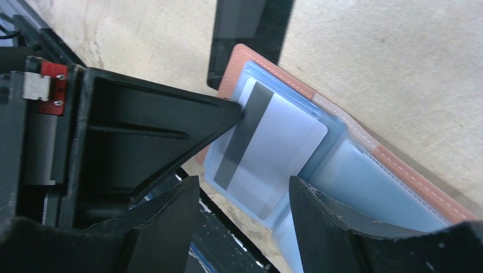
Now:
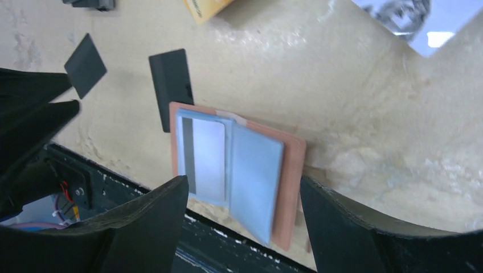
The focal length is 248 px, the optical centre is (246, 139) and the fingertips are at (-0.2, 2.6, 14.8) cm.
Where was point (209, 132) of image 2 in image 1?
[293, 128]
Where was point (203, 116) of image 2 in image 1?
[292, 95]
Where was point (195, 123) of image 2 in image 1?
[274, 101]
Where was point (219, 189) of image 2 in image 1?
[264, 204]
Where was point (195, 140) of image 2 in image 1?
[260, 127]
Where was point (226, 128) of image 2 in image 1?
[328, 136]
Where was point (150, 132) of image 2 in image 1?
[185, 76]
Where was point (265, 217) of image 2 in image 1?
out of view
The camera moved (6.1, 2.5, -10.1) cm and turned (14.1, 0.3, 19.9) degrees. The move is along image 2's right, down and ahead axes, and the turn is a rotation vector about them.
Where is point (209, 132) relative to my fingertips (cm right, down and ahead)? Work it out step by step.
In image 1: (293, 128)
Lens distortion: small
Corrected for the turn = (293, 128) rotated by (-14.1, -0.3, -19.9) degrees = (296, 173)
Disparity in x = 296 − 209 = 87 px
Pixels from centre = 296 − 246 = 50 px
Depth = (focal length × move right − pixels from centre × move ahead) ÷ disparity = (248 × 6.1 − 50 × (-10.1)) ÷ 87 = (1512.8 − (-505)) ÷ 87 = 2017.8 ÷ 87 = 23.2 cm
Right of the camera = (x − centre x) × depth ÷ focal length = (209 − 246) × 23.2 ÷ 248 = -3.5 cm
Down from the camera = (y − centre y) × depth ÷ focal length = (132 − 139) × 23.2 ÷ 248 = -0.7 cm
Offset = (right, down, depth) − fingertips = (-3.5, -0.7, 23.2) − (-0.2, 2.6, 14.8) = (-3.3, -3.3, 8.4) cm
Would closing now pinch that exact spot? no
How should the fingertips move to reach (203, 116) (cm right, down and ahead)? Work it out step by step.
In image 1: (292, 95)
Lens distortion: small
Corrected for the turn = (292, 95) rotated by (-14.1, -0.3, -19.9) degrees = (283, 143)
Disparity in x = 283 − 203 = 80 px
Pixels from centre = 283 − 246 = 37 px
Depth = (focal length × move right − pixels from centre × move ahead) ÷ disparity = (248 × 6.1 − 37 × (-10.1)) ÷ 80 = (1512.8 − (-373.7)) ÷ 80 = 1886.5 ÷ 80 = 23.6 cm
Right of the camera = (x − centre x) × depth ÷ focal length = (203 − 246) × 23.6 ÷ 248 = -4.1 cm
Down from the camera = (y − centre y) × depth ÷ focal length = (116 − 139) × 23.6 ÷ 248 = -2.2 cm
Offset = (right, down, depth) − fingertips = (-4.1, -2.2, 23.6) − (-0.2, 2.6, 14.8) = (-3.9, -4.8, 8.8) cm
Would closing now pinch that exact spot? no
